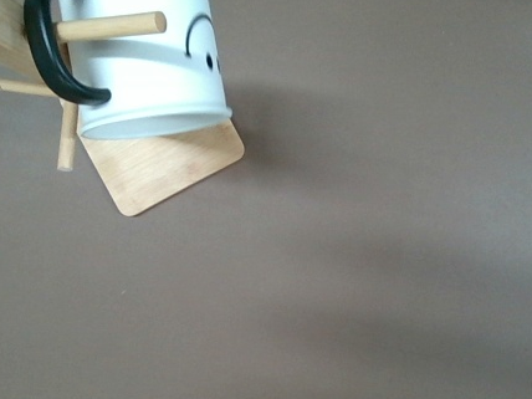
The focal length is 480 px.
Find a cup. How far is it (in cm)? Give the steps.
Location: (155, 85)
Opposite edges: (37, 65), (212, 30)
Apparent size = √((212 − 37)² + (65 − 30)²) = 178 px
Physical size ≈ 10.0 cm
Distance = focal length × physical size ÷ apparent size = 480 × 10.0 ÷ 178 = 27.0 cm
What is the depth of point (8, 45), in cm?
23.2
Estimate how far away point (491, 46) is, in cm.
53.5
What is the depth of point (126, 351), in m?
0.58
